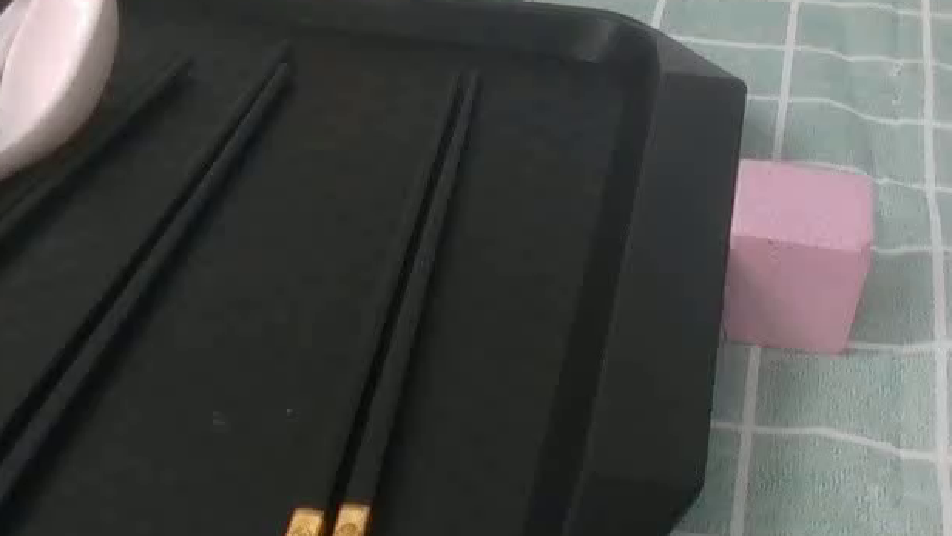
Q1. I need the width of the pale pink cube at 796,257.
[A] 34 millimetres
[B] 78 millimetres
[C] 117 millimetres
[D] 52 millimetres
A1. A

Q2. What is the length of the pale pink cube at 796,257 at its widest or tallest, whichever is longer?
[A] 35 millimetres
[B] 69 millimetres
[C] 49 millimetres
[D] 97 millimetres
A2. C

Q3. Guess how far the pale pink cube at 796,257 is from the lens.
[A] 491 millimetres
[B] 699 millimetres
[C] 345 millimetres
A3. C

